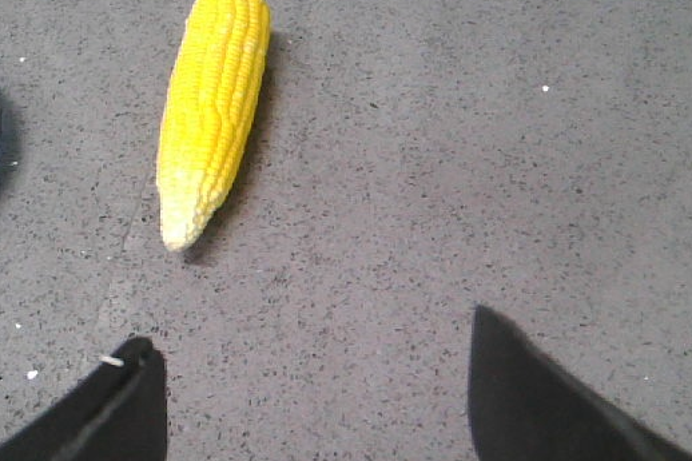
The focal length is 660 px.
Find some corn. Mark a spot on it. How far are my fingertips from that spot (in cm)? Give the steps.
Where the fingertips would meet: at (325, 380), depth ≈ 11.7 cm
Corn: at (215, 80), depth ≈ 35.3 cm
Forward = object depth - fingertip depth = 35.3 - 11.7 = 23.6 cm
Right of the fingertips ≈ -5.3 cm
Down from the fingertips ≈ -9.6 cm
Straight-line distance = √(forward² + right² + down²) = √(23.6² + (-5.3)² + (-9.6)²) = 26.0 cm
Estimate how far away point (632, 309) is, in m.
0.312
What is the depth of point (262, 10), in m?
0.399
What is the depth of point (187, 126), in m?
0.336
